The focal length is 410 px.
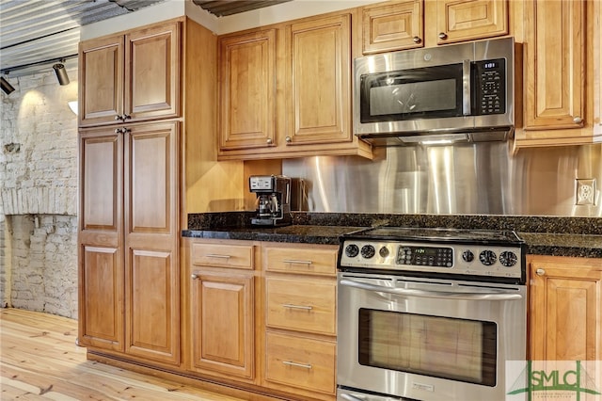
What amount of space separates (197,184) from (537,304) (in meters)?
1.99

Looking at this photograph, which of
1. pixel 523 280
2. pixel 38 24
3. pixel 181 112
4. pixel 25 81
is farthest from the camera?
pixel 25 81

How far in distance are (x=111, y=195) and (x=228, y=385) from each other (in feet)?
4.88

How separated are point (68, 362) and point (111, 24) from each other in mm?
2401

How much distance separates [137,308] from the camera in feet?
8.95

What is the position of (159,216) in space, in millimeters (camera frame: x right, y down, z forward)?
(-912, 100, 2650)

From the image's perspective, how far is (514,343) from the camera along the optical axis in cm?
180

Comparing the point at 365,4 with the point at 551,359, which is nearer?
the point at 551,359

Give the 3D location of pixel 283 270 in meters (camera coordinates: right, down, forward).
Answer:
(-0.10, 0.38, 2.26)

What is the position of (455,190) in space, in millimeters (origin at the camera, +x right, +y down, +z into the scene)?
(962, -61, 2559)

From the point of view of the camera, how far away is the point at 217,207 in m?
2.84

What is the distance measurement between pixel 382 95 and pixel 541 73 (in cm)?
79

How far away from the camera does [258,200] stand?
2793 millimetres

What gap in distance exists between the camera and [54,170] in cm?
413

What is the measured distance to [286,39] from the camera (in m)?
2.63

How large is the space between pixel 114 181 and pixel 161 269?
2.35 feet

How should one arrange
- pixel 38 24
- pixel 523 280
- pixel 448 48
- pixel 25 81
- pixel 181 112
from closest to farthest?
1. pixel 523 280
2. pixel 448 48
3. pixel 181 112
4. pixel 38 24
5. pixel 25 81

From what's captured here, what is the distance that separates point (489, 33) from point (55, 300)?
4448 millimetres

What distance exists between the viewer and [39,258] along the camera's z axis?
432 centimetres

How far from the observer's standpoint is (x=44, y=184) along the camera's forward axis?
13.7ft

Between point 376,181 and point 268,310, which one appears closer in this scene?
point 268,310

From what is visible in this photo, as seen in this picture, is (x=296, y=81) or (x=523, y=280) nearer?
(x=523, y=280)

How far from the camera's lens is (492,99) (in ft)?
6.77
